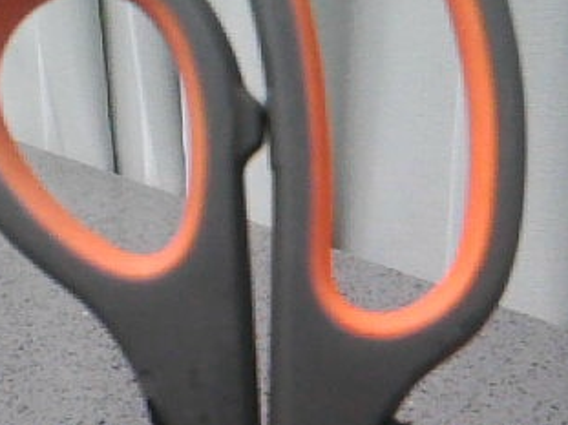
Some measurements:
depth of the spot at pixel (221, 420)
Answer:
11.9cm.
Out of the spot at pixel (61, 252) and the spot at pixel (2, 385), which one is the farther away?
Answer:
The spot at pixel (2, 385).
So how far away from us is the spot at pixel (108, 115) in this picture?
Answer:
63.2cm.
